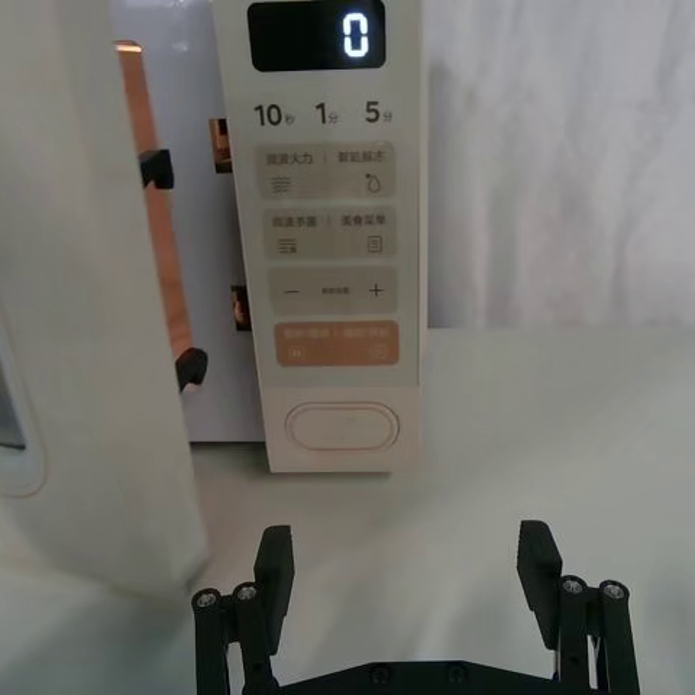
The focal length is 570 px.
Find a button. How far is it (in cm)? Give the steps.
Pixel: (342, 427)
Edge pixels: (285, 427), (398, 427)
Size in the image = 398 - 285 = 113 px
Real size ≈ 5.8 cm
Depth = focal length * real size / size in the image = 570 * 5.8 / 113 = 29.3 cm
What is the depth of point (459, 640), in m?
0.23
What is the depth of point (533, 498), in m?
0.30
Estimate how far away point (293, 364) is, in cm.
27.9
